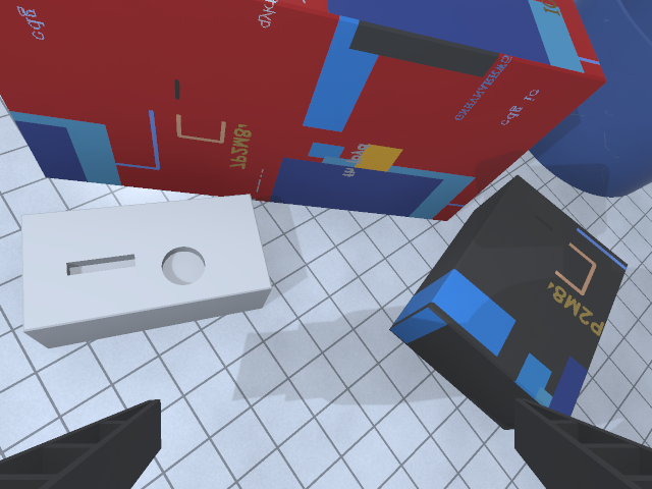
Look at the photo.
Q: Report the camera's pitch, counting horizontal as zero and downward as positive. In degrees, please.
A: 60 deg
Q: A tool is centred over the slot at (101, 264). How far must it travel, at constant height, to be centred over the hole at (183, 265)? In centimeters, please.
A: 2.6cm
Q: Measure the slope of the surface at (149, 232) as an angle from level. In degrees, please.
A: 0 deg
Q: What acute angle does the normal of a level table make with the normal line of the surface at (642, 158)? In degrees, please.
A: 89 deg
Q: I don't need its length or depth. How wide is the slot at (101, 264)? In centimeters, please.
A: 0.5cm
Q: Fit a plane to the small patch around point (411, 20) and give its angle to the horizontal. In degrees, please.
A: 0 deg
